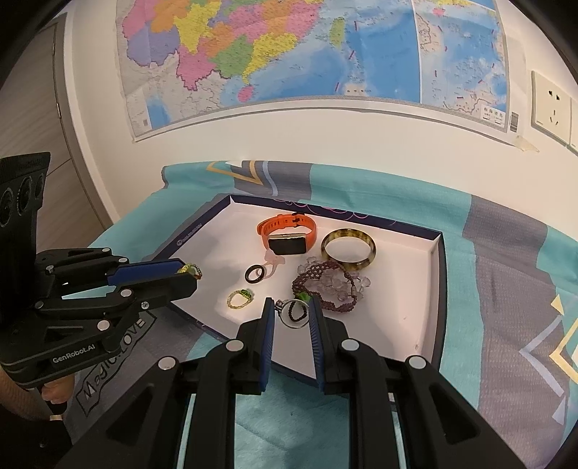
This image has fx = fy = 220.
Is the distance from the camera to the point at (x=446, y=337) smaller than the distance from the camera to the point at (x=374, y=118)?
Yes
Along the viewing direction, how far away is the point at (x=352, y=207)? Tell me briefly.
Roughly 33.2cm from the viewpoint.
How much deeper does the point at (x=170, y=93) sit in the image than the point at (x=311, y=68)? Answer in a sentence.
It's 12.5cm deeper.
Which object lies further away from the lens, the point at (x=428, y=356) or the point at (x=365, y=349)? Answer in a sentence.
The point at (x=428, y=356) is the farther one.
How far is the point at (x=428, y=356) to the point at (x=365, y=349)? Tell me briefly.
Best guess: 10.7cm.
